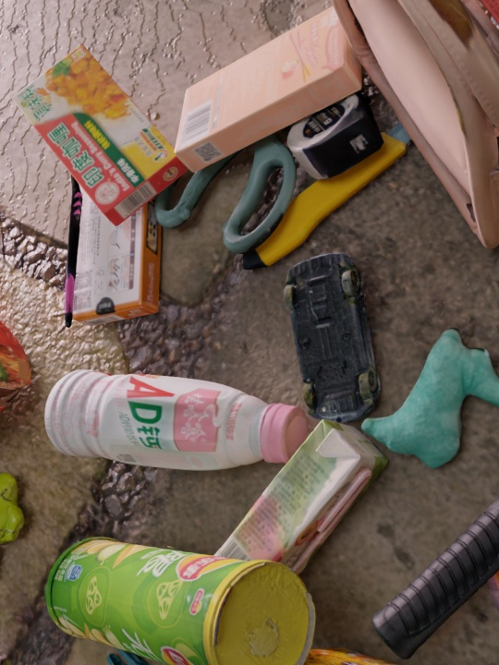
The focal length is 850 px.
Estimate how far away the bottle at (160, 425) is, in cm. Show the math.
Edges: (43, 411), (307, 435)
Real size ≈ 19.3 cm
Size in the image = √((307 − 43)² + (435 − 411)²) = 265 px
Depth = focal length × real size / size in the image = 850 × 19.3 / 265 = 61.9 cm
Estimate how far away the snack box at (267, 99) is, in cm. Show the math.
Edges: (174, 146), (352, 53)
Real size ≈ 15.5 cm
Size in the image = √((352 − 174)² + (146 − 53)²) = 201 px
Depth = focal length × real size / size in the image = 850 × 15.5 / 201 = 65.5 cm
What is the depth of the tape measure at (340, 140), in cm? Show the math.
Edges: (294, 158), (374, 117)
Real size ≈ 6.6 cm
Size in the image = √((374 − 294)² + (158 − 117)²) = 90 px
Depth = focal length × real size / size in the image = 850 × 6.6 / 90 = 62.3 cm
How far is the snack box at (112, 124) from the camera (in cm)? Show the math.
Edges: (51, 67), (153, 198)
Real size ≈ 13.8 cm
Size in the image = √((153 − 51)² + (198 − 67)²) = 166 px
Depth = focal length × real size / size in the image = 850 × 13.8 / 166 = 70.7 cm
